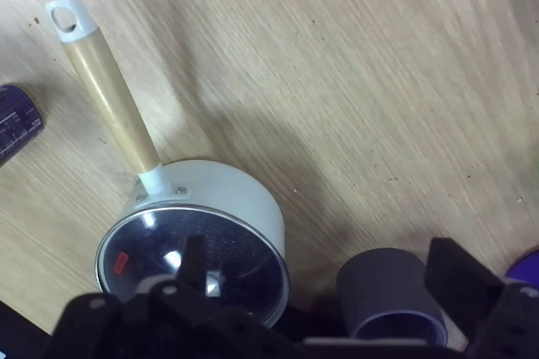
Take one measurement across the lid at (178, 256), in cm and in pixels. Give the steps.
Physical span ≈ 15.5 cm
Endpoints: (100, 243), (287, 275)
Span in pixels = √((287 - 100)² + (275 - 243)²) = 190 px
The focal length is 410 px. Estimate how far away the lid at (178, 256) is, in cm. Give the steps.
Distance = focal length × physical span / span in pixels = 410 × 15.5 / 190 = 33.4 cm
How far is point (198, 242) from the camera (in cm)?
14.6
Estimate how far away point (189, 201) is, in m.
0.304
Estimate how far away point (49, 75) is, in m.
0.346
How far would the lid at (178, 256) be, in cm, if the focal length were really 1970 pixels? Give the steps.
Distance = focal length × physical span / span in pixels = 1970 × 15.5 / 190 = 160.7 cm
